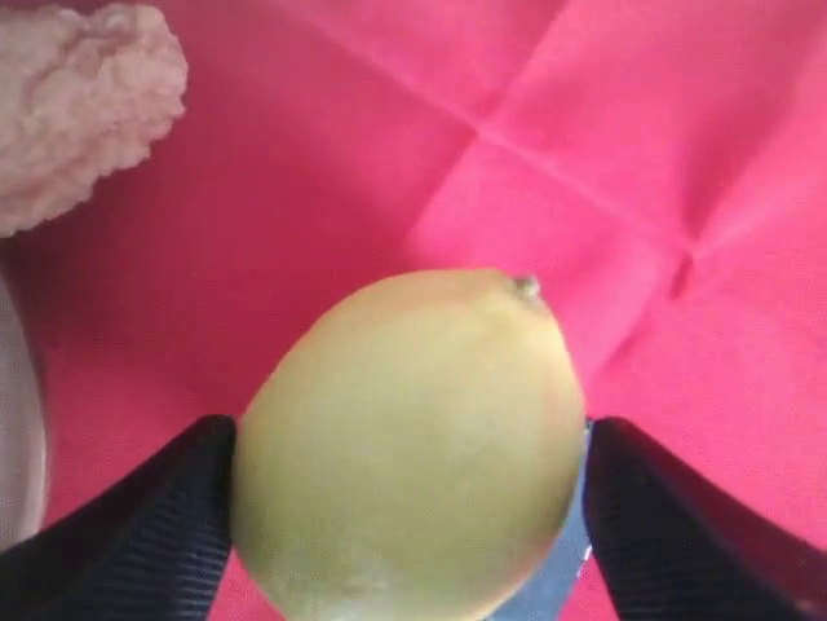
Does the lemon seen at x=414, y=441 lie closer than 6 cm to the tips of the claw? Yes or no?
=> yes
